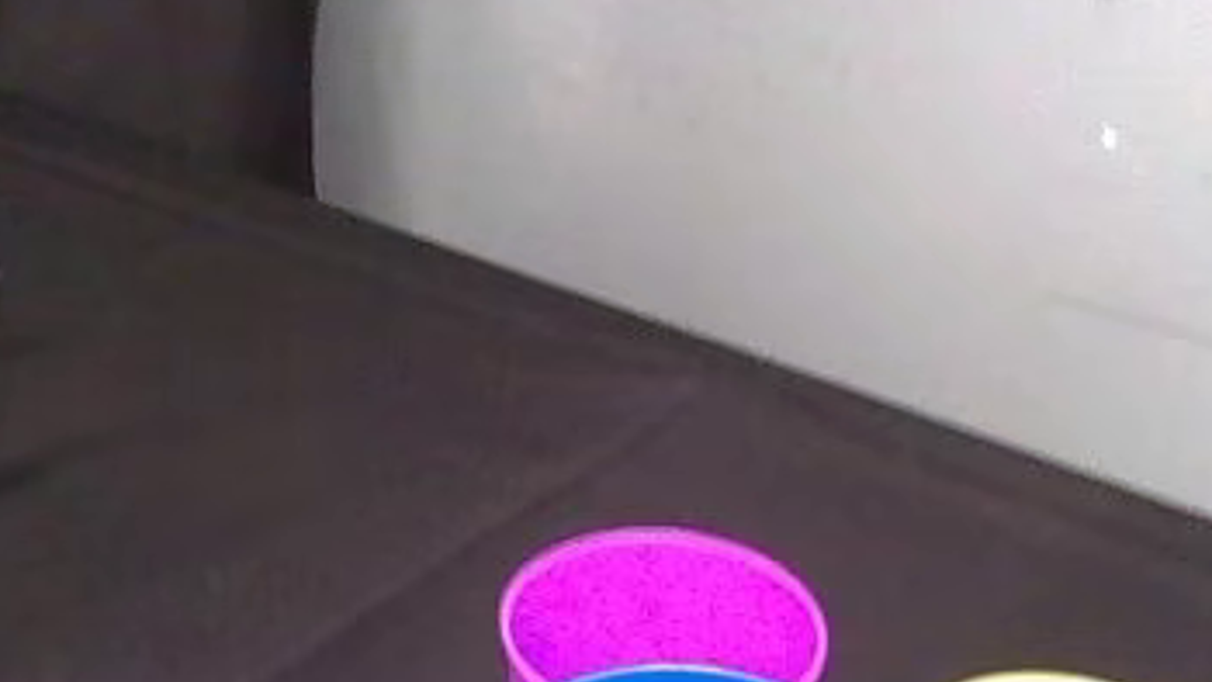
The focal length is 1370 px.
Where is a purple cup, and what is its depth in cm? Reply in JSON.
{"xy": [604, 600], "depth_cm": 30.0}
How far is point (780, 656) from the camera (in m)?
0.282
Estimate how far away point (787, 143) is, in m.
0.805
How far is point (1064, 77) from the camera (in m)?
0.689
